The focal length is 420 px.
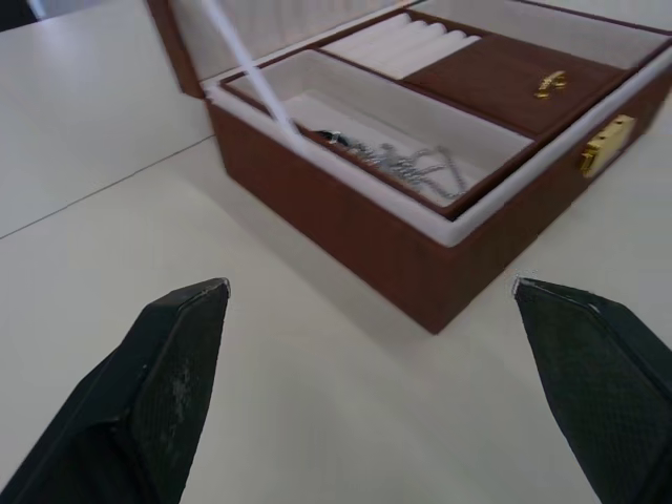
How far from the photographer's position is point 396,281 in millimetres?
170

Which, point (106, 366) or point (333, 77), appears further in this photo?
point (333, 77)

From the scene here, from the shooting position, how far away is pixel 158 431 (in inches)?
2.41

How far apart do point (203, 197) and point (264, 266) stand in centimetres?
7.2

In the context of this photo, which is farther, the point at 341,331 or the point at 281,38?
the point at 281,38

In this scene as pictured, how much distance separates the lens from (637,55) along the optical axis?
243 millimetres

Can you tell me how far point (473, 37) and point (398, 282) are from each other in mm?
170

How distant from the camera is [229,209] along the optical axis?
0.785 ft

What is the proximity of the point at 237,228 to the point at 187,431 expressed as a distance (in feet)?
0.54

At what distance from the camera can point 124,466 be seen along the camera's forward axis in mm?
56

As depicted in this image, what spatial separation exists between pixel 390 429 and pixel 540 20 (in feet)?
0.92

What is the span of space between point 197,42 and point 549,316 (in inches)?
8.98

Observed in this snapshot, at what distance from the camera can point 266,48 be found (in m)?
0.26

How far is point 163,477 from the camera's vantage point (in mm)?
63

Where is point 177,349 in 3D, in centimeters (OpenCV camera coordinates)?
(-2.6, 1.6, 6.8)

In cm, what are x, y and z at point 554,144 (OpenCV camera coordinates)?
(8.6, -4.2, 16.1)

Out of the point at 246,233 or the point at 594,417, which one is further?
the point at 246,233

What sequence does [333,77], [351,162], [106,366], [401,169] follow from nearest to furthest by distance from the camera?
[106,366] → [351,162] → [401,169] → [333,77]

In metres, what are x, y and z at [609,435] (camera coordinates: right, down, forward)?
(0.045, 0.031, 0.068)

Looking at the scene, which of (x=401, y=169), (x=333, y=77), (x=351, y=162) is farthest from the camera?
(x=333, y=77)

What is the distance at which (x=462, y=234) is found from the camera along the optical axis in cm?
13.9

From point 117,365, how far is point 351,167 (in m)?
0.12

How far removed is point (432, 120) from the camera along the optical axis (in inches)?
7.91
